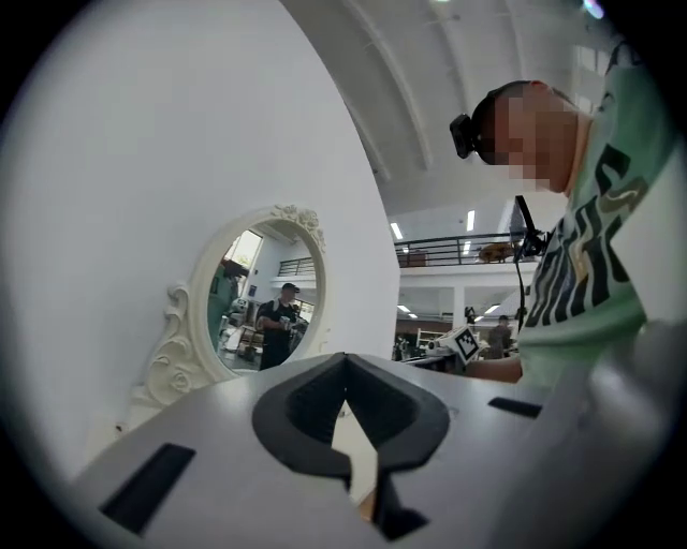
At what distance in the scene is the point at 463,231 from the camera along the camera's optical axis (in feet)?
15.806

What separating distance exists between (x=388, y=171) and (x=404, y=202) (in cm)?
120.9

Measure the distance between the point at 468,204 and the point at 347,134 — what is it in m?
5.320

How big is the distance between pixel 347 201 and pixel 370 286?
0.649 meters

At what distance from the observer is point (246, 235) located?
1.495 feet

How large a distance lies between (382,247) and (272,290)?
1243 millimetres

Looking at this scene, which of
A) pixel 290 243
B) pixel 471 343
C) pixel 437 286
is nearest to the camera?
pixel 471 343

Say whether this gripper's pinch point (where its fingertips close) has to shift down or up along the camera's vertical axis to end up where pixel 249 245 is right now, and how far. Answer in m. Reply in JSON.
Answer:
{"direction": "up", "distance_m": 0.152}

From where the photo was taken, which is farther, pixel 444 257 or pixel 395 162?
pixel 395 162

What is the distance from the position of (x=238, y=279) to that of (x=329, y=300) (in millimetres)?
414

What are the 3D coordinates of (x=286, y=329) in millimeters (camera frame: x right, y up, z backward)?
(-218, -207, -589)

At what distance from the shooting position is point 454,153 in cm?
365.0

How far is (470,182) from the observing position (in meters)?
3.904

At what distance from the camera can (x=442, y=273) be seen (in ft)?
11.408

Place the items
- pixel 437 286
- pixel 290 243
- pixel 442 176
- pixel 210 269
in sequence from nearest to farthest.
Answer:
pixel 210 269
pixel 290 243
pixel 437 286
pixel 442 176

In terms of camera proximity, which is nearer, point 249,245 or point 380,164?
point 249,245

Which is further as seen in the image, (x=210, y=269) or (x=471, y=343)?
(x=210, y=269)

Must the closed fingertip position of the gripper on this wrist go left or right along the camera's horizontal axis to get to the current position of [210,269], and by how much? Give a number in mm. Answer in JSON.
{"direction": "left", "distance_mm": 350}

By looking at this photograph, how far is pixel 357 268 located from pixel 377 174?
17.366 feet

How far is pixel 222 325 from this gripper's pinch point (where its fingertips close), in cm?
45.7

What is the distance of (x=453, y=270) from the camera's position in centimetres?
336.0

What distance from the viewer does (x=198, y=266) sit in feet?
1.072

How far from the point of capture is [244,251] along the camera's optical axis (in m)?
0.455

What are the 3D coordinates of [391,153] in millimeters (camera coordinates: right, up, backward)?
(1530, 3876, -4305)

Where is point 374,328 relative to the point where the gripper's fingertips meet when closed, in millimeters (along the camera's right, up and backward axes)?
(248, -379, -1171)

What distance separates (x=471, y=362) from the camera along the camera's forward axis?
245 millimetres

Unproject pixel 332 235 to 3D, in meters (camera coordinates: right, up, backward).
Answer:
(-0.054, 0.207, -0.805)
